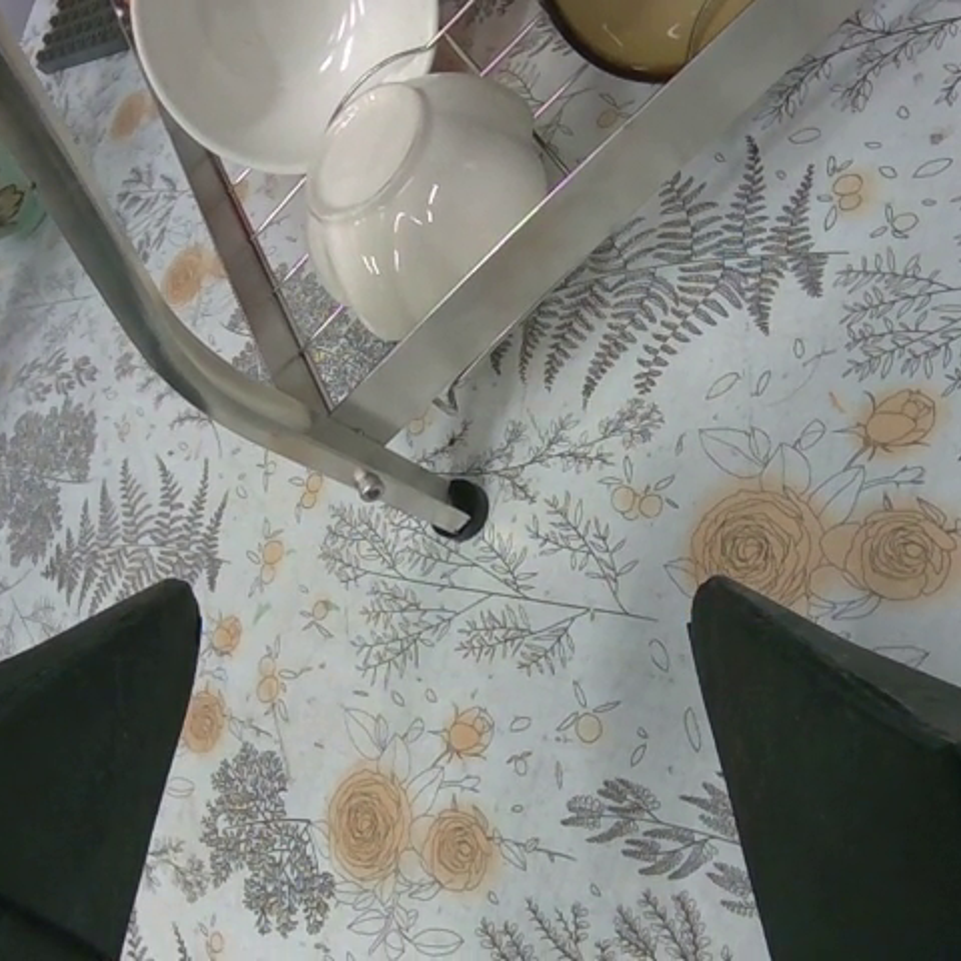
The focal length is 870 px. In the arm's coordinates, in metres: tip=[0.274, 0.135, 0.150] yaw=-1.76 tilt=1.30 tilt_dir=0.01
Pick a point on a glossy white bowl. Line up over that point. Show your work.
Glossy white bowl: pixel (425, 185)
Spot straight below the gripper: (731, 688)
Error right in the image ≈ -0.049 m
Error up in the image ≈ 0.150 m
Image right, in the arm's axes = (cos(yaw), sin(yaw)) = (cos(-1.76), sin(-1.76)) = (-0.188, -0.982)
Image up, in the arm's axes = (-sin(yaw), cos(yaw)) = (0.982, -0.188)
Move = error right × image right + error up × image up = -0.049 × (-0.188, -0.982) + 0.150 × (0.982, -0.188) = (0.157, 0.020) m
Goal = tip + move = (0.274, 0.135) + (0.157, 0.020) = (0.431, 0.155) m
Distance to move = √(0.157² + 0.020²) = 0.158 m
Lined up to begin with (within 0.02 m)? 0.158 ≥ 0.02, so no
